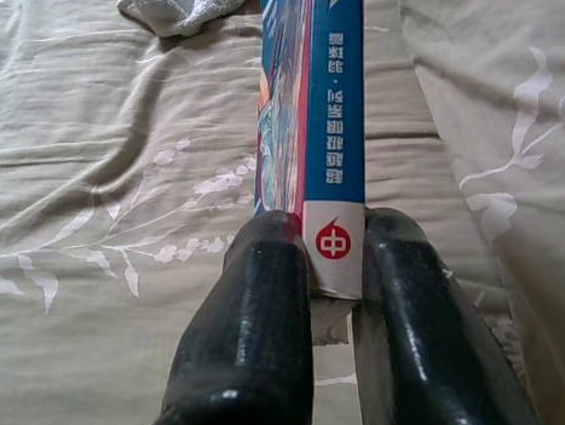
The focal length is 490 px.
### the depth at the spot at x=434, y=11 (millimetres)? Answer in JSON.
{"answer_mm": 389}

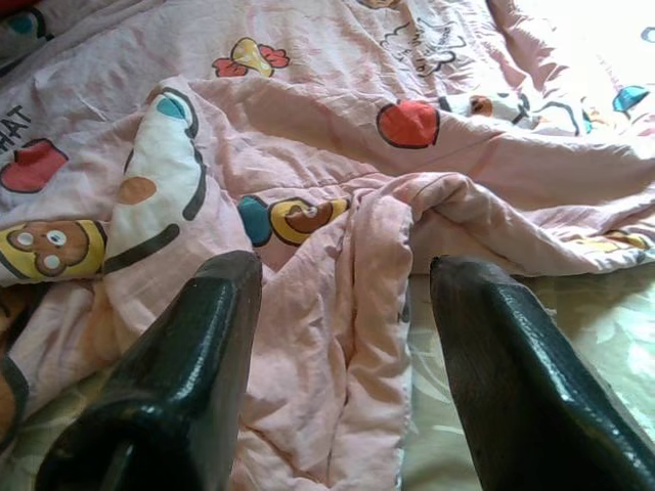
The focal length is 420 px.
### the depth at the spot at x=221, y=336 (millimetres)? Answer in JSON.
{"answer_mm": 64}

